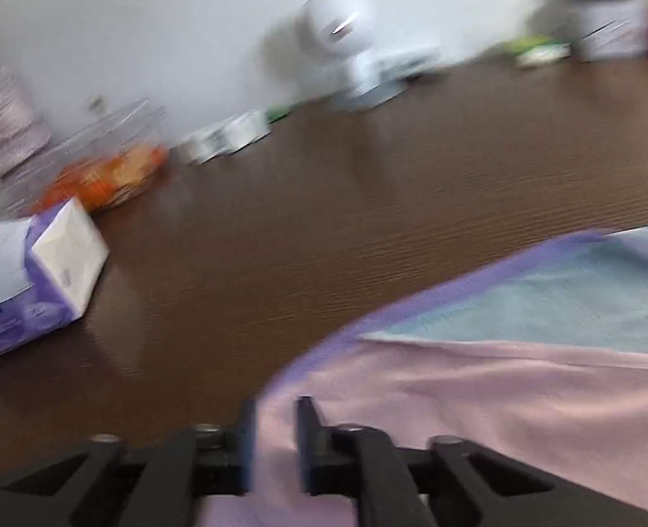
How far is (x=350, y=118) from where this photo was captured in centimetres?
47.0

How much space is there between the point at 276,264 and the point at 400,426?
0.153 m

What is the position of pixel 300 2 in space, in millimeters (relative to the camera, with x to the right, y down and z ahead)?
(-22, -333, 520)

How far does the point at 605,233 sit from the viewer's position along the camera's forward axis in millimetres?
214

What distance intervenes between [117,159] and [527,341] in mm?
528

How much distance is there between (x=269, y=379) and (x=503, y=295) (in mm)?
119

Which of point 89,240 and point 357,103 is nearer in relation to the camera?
point 89,240

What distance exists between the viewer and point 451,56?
0.542m

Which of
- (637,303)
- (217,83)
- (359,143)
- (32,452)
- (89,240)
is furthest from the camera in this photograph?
(217,83)

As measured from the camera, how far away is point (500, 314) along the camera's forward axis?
0.646ft

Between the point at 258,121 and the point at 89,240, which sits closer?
the point at 89,240

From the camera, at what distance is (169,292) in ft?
1.010

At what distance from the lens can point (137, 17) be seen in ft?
1.758

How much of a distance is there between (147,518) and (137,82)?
660 millimetres

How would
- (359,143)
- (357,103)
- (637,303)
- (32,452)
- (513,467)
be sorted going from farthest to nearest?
1. (357,103)
2. (359,143)
3. (32,452)
4. (637,303)
5. (513,467)

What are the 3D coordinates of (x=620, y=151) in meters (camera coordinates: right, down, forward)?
(0.216, -0.083, 0.277)

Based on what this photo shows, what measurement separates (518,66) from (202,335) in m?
0.454

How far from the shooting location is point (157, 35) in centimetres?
55.3

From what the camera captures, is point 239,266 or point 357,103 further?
point 357,103

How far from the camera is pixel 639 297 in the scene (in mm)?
172

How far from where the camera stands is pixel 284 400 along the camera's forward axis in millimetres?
189

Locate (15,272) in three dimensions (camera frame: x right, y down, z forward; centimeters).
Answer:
(-22.9, 0.4, 28.9)

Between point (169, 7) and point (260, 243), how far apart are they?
42.2 centimetres
